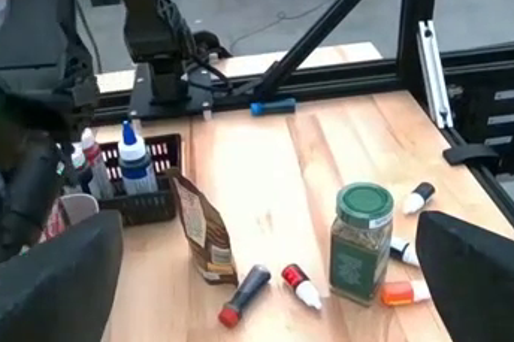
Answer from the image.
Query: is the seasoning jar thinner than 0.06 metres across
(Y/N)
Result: Y
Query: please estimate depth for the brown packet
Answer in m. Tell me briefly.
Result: 0.441 metres or so.
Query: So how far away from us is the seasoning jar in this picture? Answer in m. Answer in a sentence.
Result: Its depth is about 0.393 metres.
